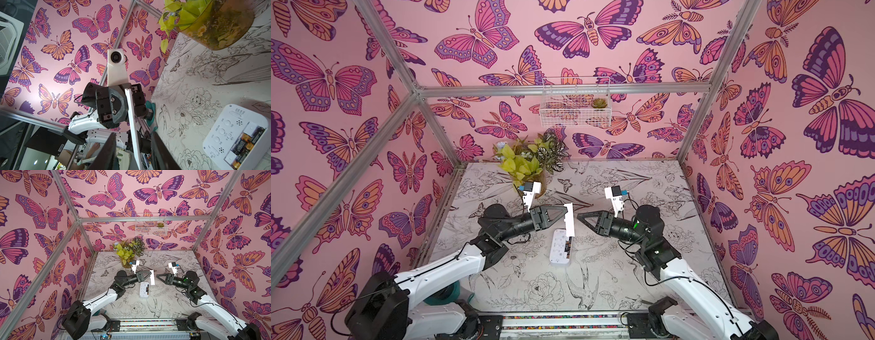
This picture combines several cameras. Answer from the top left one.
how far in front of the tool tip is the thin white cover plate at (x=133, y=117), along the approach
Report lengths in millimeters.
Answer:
About 23mm along the axis.
